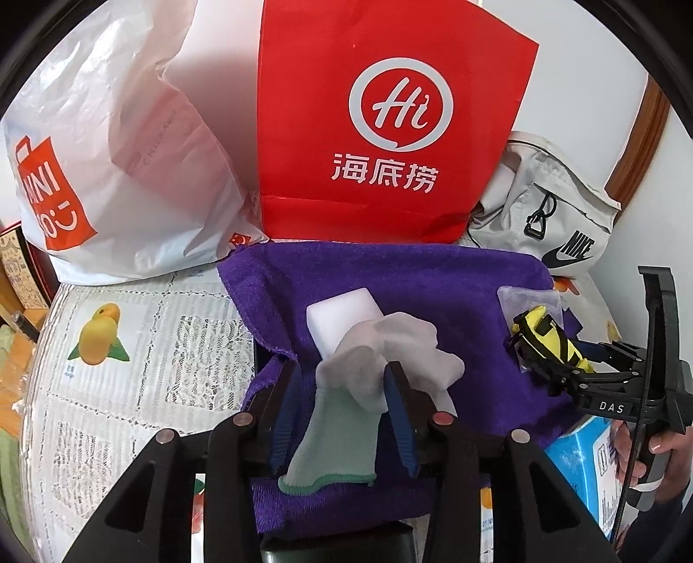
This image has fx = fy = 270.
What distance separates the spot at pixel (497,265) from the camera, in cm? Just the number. 27.2
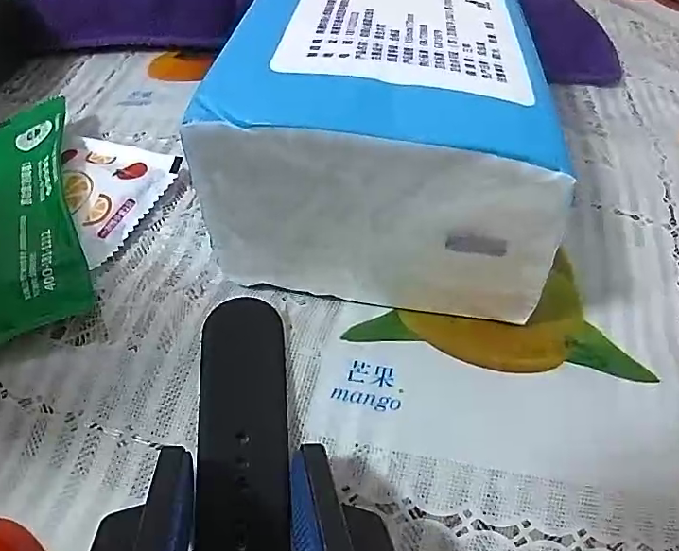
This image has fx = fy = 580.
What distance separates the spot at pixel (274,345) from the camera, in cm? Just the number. 14.3
